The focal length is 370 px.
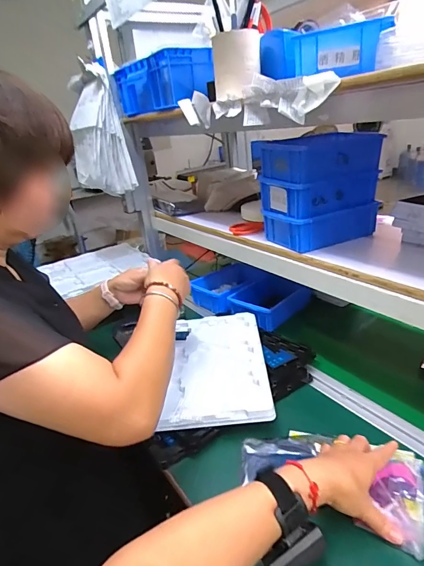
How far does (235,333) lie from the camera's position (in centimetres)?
79.3

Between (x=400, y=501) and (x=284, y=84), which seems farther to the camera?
(x=284, y=84)

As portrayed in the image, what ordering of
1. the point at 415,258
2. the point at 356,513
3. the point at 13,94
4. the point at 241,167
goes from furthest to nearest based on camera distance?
the point at 241,167 > the point at 415,258 > the point at 13,94 > the point at 356,513

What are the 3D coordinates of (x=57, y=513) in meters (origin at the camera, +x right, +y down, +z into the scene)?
(-0.253, 0.378, 0.615)

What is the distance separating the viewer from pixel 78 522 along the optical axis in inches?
25.27

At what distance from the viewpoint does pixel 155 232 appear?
1.109 metres

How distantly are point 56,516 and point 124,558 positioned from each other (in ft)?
1.204

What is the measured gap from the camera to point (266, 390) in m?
0.627

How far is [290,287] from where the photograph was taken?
92.7 centimetres

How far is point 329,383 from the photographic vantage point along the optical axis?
69.3 cm

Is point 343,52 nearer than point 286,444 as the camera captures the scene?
Yes

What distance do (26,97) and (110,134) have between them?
39.7 cm

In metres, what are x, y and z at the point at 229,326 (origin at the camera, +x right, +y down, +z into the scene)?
(0.039, 0.096, 0.818)

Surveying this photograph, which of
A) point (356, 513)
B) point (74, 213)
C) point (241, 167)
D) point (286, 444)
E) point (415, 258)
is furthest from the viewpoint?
point (74, 213)

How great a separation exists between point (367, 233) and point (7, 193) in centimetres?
59.9

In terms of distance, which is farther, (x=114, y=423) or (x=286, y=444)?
(x=286, y=444)

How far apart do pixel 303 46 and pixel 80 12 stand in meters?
0.609

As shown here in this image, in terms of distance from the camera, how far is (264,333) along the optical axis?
2.664ft

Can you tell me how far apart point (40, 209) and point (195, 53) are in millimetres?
442

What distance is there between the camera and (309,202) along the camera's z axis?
2.044ft

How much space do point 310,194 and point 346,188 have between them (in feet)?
0.269

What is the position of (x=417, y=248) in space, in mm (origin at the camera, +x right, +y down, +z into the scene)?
(354, -60, 645)

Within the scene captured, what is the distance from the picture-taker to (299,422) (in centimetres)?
61.1
